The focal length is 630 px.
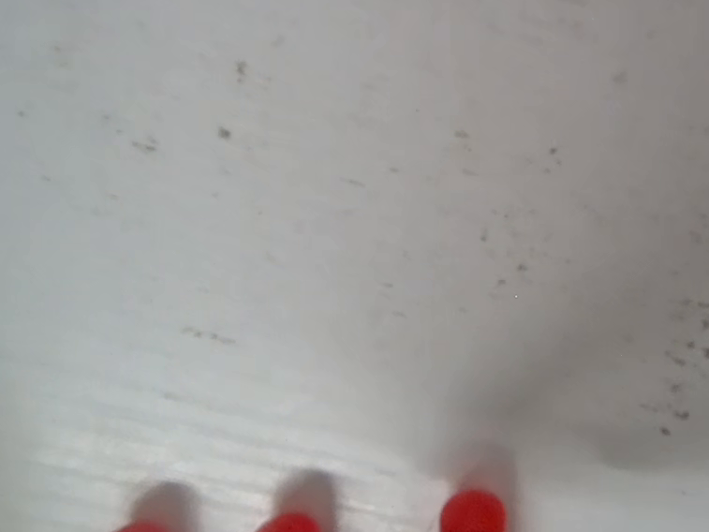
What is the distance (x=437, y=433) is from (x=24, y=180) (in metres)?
0.076

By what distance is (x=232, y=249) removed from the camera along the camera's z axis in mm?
108

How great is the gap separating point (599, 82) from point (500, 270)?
0.032 metres

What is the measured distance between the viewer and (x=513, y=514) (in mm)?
111

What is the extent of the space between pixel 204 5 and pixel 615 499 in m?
0.102

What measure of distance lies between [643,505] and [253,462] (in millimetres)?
70

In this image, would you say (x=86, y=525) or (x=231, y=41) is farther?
(x=86, y=525)

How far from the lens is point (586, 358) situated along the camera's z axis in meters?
0.102

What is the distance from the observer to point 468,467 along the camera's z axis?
111 millimetres

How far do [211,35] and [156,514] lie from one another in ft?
0.255

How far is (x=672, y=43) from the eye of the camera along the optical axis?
8.8 centimetres

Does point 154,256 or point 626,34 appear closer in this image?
point 626,34

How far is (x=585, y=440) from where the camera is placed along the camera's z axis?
10.6 centimetres

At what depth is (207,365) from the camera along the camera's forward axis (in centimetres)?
11.4

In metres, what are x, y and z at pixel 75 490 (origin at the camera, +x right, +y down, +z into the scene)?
(-0.047, 0.036, 0.124)

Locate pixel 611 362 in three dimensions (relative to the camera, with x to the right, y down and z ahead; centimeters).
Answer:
(4.4, 1.5, 10.1)

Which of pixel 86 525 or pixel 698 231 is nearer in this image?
pixel 698 231

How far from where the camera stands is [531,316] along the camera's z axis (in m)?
0.102

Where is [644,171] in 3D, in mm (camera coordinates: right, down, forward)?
(46, -14, 93)

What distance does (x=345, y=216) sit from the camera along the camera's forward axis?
0.103 meters

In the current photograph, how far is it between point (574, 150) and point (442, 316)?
1.31 inches
